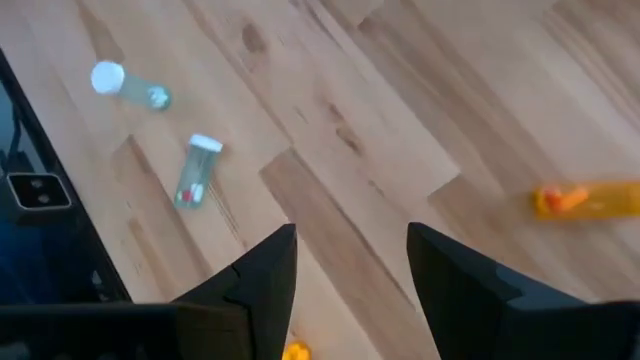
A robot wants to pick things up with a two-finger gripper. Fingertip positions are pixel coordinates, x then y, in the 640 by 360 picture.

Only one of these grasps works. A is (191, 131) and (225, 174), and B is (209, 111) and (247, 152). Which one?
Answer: A

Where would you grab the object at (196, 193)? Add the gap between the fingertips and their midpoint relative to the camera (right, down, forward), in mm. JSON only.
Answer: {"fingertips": [[183, 215], [215, 132]], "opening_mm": 82, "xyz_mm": [-114, -5, 291]}

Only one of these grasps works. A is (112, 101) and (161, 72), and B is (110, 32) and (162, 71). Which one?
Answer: A

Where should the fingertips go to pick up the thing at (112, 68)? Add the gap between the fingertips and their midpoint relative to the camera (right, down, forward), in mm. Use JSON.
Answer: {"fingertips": [[127, 114], [144, 62]], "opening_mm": 48, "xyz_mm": [-168, -81, 283]}

